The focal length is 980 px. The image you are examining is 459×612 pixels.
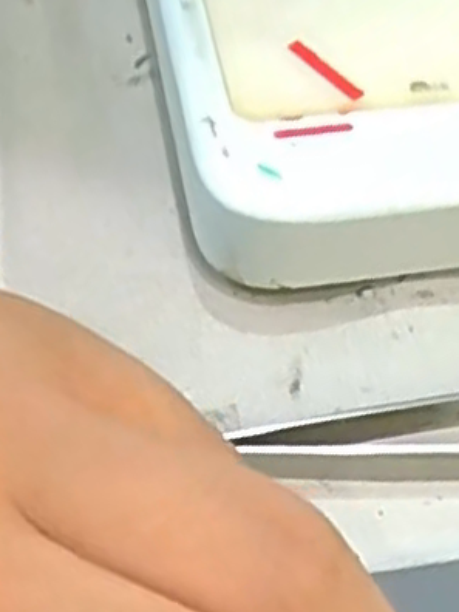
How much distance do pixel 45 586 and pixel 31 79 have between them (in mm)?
152

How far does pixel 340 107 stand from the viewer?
180 mm

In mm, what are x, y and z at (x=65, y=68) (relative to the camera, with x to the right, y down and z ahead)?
(-36, -51, 222)

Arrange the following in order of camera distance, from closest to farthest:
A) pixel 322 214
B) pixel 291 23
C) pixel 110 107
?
1. pixel 322 214
2. pixel 291 23
3. pixel 110 107

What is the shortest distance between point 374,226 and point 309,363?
1.05 inches

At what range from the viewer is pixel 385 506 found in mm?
157

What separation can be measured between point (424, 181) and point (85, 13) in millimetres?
104

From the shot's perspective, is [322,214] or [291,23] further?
[291,23]

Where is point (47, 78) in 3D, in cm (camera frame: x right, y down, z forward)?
(-3.9, -4.9, 21.9)

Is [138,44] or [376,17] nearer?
[376,17]

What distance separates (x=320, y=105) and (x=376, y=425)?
0.196ft

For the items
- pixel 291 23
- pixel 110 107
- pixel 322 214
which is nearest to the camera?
pixel 322 214

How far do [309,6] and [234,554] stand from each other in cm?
13.2

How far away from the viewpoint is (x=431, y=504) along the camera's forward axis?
15.8 cm

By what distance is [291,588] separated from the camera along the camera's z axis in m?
0.089

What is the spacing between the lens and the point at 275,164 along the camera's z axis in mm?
173

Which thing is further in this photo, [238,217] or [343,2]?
[343,2]

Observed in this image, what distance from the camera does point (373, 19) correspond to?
0.195 meters

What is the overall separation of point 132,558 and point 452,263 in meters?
0.108

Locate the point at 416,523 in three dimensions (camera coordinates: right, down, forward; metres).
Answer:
(0.031, 0.035, 0.157)

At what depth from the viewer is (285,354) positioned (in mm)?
176

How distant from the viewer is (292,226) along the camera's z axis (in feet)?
0.548

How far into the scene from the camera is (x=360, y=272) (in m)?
0.178
